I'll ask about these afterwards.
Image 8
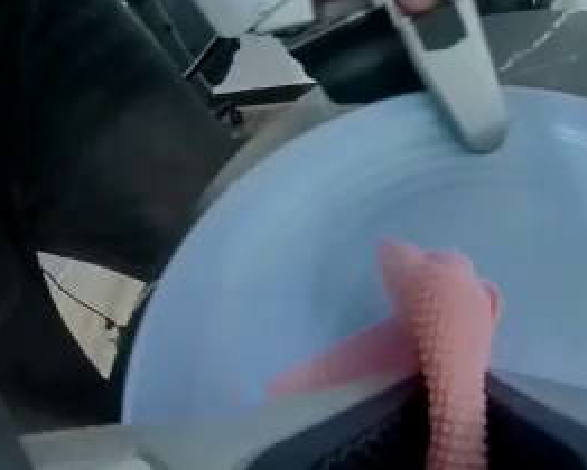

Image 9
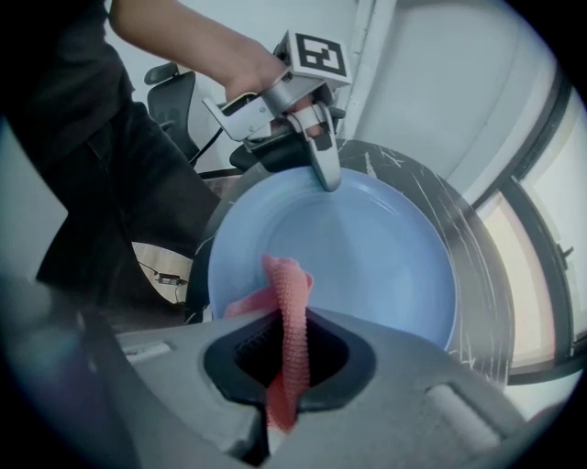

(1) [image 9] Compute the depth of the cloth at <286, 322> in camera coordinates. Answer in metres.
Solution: The distance between the lens and the cloth at <286, 322> is 0.080 meters.
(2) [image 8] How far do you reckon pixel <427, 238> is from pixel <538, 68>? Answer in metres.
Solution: Straight-line distance, pixel <427, 238> to pixel <538, 68>: 0.184 meters.
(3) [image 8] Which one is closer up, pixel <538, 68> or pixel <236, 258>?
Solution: Of pixel <538, 68> and pixel <236, 258>, nearest the camera position is pixel <236, 258>.
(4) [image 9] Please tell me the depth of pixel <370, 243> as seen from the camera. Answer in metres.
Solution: The camera sees pixel <370, 243> at a depth of 0.154 meters.
